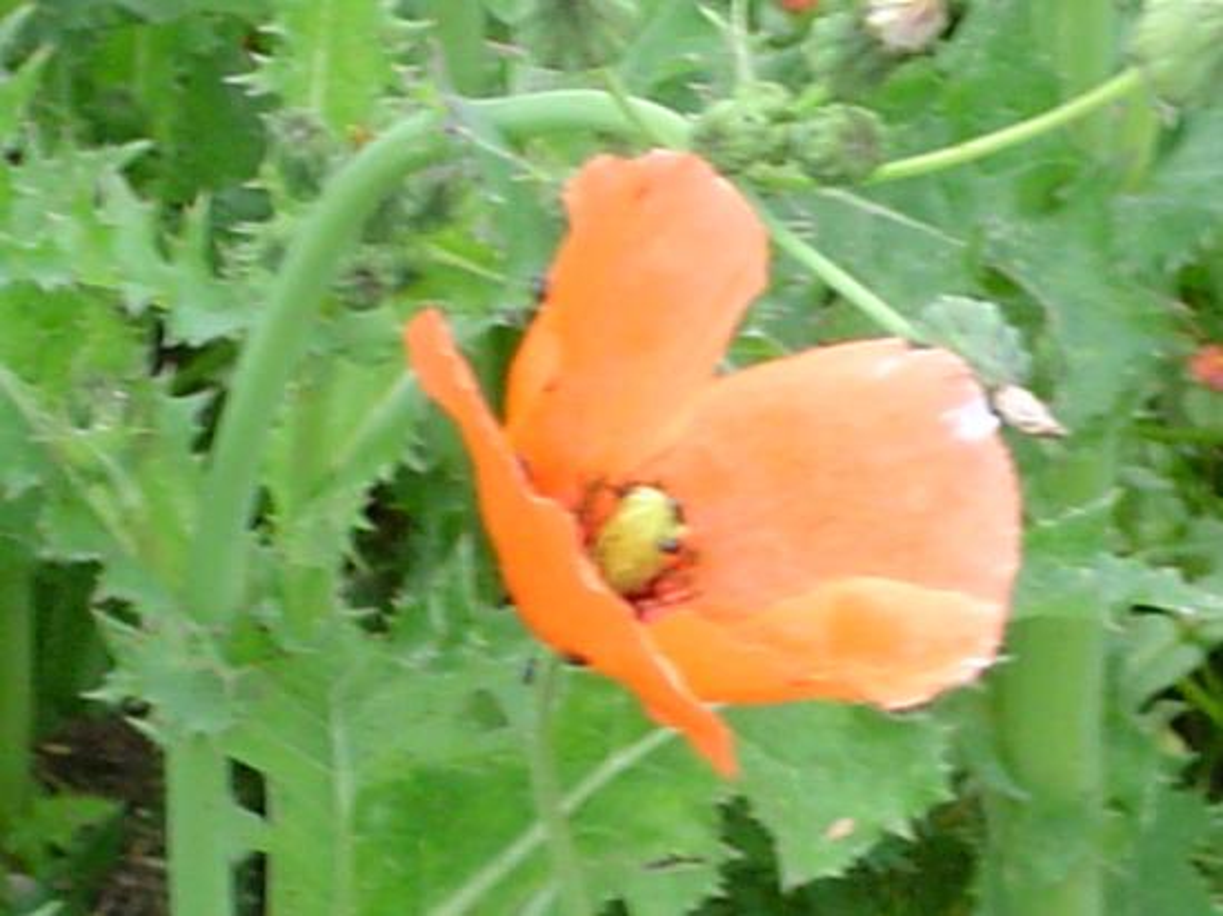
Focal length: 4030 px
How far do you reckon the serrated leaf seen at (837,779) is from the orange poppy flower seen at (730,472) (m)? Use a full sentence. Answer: The distance from the serrated leaf seen at (837,779) to the orange poppy flower seen at (730,472) is 0.057 metres.
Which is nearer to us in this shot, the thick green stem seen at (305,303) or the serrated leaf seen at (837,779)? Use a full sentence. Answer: Of the two, the thick green stem seen at (305,303) and the serrated leaf seen at (837,779), the one nearest the camera is the thick green stem.
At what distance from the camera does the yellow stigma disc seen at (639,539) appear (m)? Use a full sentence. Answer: In camera coordinates, the yellow stigma disc seen at (639,539) has a depth of 0.343 metres.
